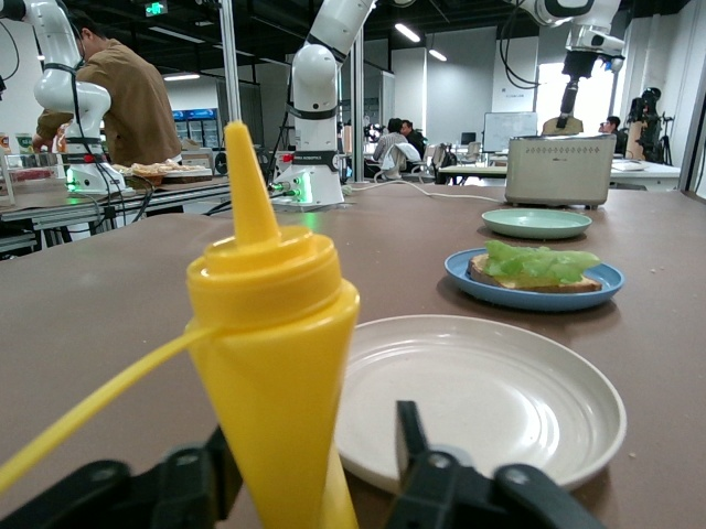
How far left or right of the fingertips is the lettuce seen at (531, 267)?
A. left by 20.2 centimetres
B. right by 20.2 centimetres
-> B
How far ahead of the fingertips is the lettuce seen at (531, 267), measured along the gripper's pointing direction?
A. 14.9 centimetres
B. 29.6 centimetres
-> B
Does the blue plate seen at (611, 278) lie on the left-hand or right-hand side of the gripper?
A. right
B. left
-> A
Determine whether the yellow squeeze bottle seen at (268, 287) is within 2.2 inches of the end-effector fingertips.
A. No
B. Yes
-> A
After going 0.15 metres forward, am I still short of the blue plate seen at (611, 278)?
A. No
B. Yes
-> B
